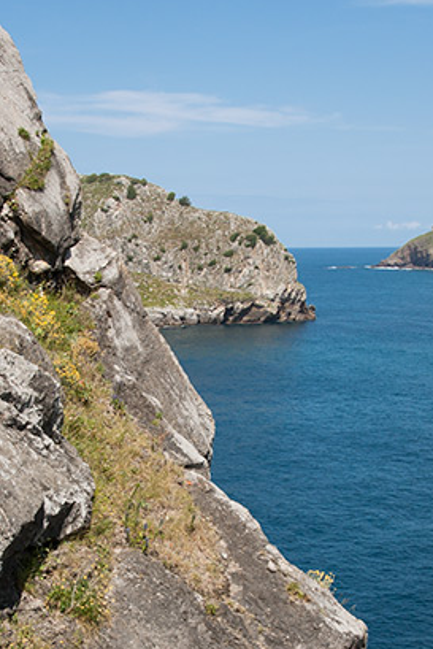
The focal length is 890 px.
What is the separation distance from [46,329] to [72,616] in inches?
309

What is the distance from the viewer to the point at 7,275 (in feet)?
68.2

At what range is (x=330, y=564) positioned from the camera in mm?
54711

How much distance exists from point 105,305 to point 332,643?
1025cm

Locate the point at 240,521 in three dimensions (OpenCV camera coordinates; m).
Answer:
(0.51, 4.03, 18.03)

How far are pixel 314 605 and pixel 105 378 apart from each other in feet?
23.8

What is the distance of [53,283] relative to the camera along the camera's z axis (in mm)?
22582

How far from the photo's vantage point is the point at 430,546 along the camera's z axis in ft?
193

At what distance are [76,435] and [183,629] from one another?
4.79 m

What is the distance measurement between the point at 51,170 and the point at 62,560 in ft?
36.8

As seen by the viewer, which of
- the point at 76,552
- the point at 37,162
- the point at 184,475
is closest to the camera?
the point at 76,552

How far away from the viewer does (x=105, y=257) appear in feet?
77.7

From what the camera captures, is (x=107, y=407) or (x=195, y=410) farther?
(x=195, y=410)

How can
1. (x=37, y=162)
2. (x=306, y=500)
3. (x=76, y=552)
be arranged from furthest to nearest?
(x=306, y=500) > (x=37, y=162) > (x=76, y=552)

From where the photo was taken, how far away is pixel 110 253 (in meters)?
24.0

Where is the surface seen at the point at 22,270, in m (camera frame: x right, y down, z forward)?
(-4.67, -1.24, 21.93)

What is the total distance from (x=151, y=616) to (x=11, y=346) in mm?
6080

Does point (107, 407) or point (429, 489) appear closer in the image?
point (107, 407)

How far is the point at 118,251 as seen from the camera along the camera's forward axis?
2515 cm

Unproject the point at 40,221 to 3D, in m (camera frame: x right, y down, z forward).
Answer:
(-4.24, -2.39, 22.09)

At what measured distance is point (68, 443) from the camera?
17.1 meters

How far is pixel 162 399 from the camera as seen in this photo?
22.5 metres

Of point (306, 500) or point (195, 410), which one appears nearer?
point (195, 410)
